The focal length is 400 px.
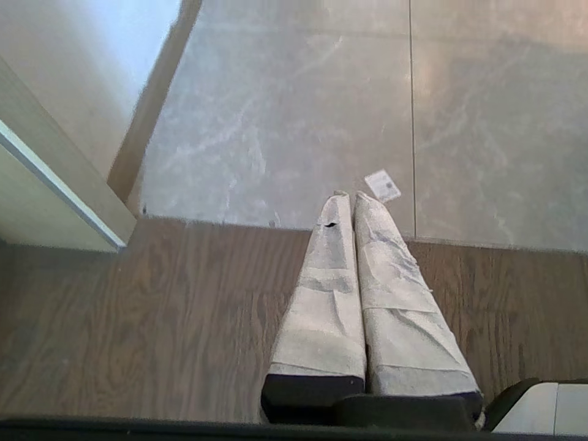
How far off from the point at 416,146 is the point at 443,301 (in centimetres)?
36.8

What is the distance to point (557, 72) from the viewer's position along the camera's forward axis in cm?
100.3

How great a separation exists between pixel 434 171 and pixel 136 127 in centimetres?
66.3

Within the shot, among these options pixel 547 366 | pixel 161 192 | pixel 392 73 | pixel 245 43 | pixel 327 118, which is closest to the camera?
pixel 547 366

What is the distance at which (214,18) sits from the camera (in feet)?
3.85

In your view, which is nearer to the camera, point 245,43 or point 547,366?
point 547,366

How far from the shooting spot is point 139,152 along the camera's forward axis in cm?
90.7

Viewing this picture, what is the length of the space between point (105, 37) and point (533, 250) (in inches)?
36.56

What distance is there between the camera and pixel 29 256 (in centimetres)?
81.3

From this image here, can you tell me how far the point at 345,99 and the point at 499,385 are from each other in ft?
2.32

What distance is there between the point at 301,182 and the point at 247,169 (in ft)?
0.42

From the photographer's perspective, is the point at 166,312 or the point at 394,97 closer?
the point at 166,312

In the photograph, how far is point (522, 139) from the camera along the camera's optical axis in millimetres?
902

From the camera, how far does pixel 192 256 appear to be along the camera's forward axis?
31.24 inches

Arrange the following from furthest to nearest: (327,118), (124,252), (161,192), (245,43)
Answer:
(245,43), (327,118), (161,192), (124,252)

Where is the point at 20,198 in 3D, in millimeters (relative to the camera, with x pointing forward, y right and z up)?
(654, -435, 34)

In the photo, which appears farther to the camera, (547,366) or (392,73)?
(392,73)

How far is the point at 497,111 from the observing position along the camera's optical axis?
94.8cm

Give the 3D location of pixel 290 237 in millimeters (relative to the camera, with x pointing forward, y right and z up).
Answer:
(810, -6, -35)

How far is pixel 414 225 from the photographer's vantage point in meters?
0.81

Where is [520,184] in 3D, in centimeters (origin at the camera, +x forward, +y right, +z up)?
(84.3, 49.5, 7.9)

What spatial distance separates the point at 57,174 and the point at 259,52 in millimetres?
678

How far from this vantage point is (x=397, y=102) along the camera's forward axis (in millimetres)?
978
